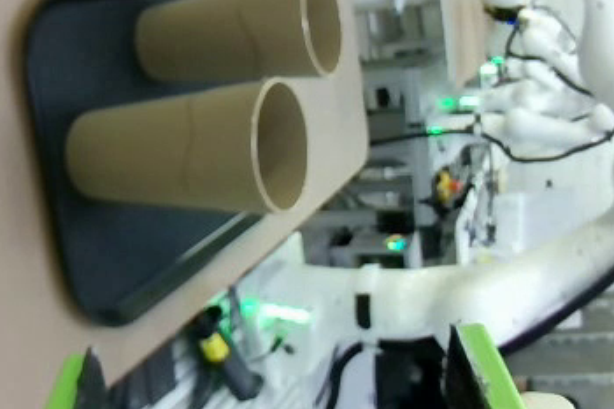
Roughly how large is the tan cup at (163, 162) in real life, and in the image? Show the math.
True span ≈ 16.8 cm
Opposite edges: (70, 177), (306, 140)
Span in pixels = √((306 - 70)² + (177 - 140)²) = 239 px
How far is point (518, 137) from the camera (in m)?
2.181
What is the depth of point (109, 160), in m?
0.423
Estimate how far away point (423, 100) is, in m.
2.363
